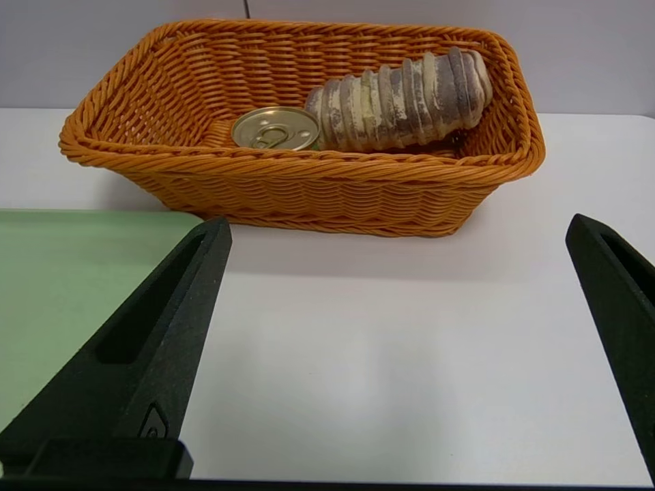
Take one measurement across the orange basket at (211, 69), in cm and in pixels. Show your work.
True size: about 29.8 cm
Edge pixels: (66, 119), (541, 135)
Size in the image = sqrt((541 - 66)^2 + (135 - 119)^2) = 475 px
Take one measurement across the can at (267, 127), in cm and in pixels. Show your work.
True size: about 6.7 cm
Edge pixels: (233, 126), (319, 129)
Size in the image = sqrt((319 - 233)^2 + (129 - 126)^2) = 86 px
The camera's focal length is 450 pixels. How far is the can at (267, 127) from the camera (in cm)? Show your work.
Distance from the camera = focal length * true size / size in the image = 450 * 6.7 / 86 = 35.1 cm
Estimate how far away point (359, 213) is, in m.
0.310
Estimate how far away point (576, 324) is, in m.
0.287
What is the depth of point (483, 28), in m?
0.388
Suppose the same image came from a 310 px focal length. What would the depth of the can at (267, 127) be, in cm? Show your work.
Distance from the camera = focal length * true size / size in the image = 310 * 6.7 / 86 = 24.2 cm
